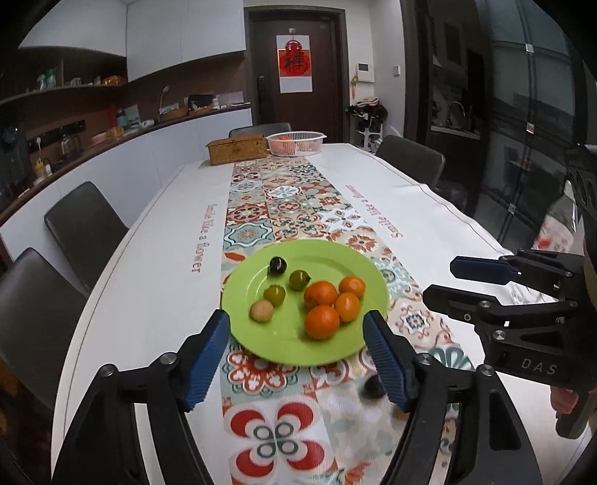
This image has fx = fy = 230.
<question>Measure the tan fruit at pixel (262, 310) to the wicker box at pixel (236, 147), straight line. Reply in plain English.</question>
<answer>From the tan fruit at pixel (262, 310) to the wicker box at pixel (236, 147) it is 84.4 cm.</answer>
<question>Measure the spot at (369, 324) to the green plate at pixel (246, 292), straight line. Reply in plain English.</question>
<answer>From the spot at (369, 324) to the green plate at pixel (246, 292) it is 22.9 cm.</answer>
<question>Measure the dark plum at pixel (278, 266) to the dark fruit at pixel (374, 387), straight line. Reply in plain English.</question>
<answer>From the dark plum at pixel (278, 266) to the dark fruit at pixel (374, 387) it is 21.0 cm.</answer>
<question>Measure the spot at (412, 105) to the spot at (122, 336), straight line. Reply in plain English.</question>
<answer>From the spot at (412, 105) to the spot at (122, 336) it is 217.3 cm.</answer>
<question>Measure the spot at (371, 138) to the spot at (321, 64), straight line. Reply in plain English.</question>
<answer>From the spot at (371, 138) to the spot at (321, 64) it is 96.9 cm.</answer>
